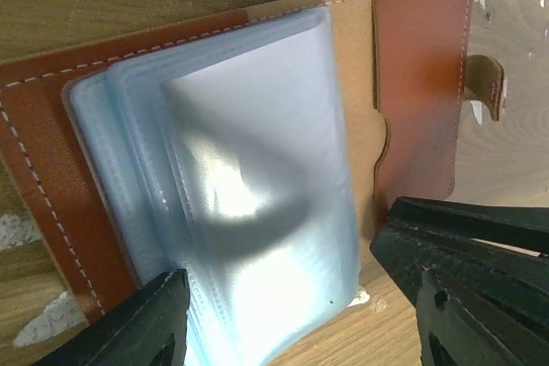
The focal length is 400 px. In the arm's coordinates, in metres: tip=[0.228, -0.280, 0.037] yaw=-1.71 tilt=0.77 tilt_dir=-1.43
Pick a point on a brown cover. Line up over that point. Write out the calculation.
Brown cover: pixel (20, 91)
Where the gripper would land: (261, 271)
Gap right in the picture ≈ -0.044 m
Gap up in the picture ≈ 0.050 m
Picture right, in the arm's axes = (cos(yaw), sin(yaw)) = (cos(-1.71), sin(-1.71)) = (-0.139, -0.990)
Picture up, in the arm's axes = (-sin(yaw), cos(yaw)) = (0.990, -0.139)
Move = gap right × picture right + gap up × picture up = -0.044 × (-0.139, -0.990) + 0.050 × (0.990, -0.139) = (0.056, 0.037) m
Target = tip + move = (0.228, -0.280) + (0.056, 0.037) = (0.284, -0.243) m
Length of the move = √(0.056² + 0.037²) = 0.067 m
Lined up before moving (within 0.02 m)? 0.067 ≥ 0.02, so no
